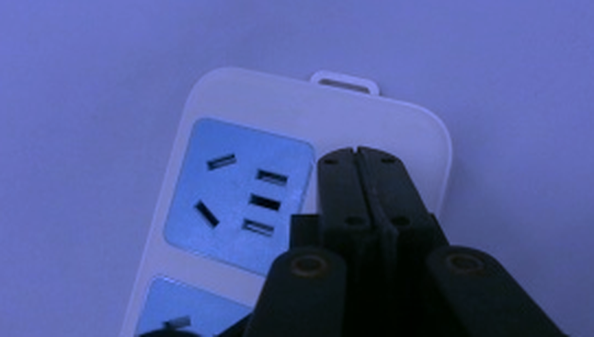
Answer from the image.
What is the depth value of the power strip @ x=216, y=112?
12.4 centimeters
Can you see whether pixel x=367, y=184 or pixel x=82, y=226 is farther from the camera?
Pixel x=82, y=226
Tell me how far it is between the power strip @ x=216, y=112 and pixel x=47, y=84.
9.2 centimeters
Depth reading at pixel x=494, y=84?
13.3 centimeters
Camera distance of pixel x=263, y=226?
11.8 centimeters
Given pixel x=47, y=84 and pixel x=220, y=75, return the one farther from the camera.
Pixel x=47, y=84
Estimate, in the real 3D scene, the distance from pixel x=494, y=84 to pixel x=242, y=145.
7.4 centimeters
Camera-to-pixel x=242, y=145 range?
12.1 centimeters
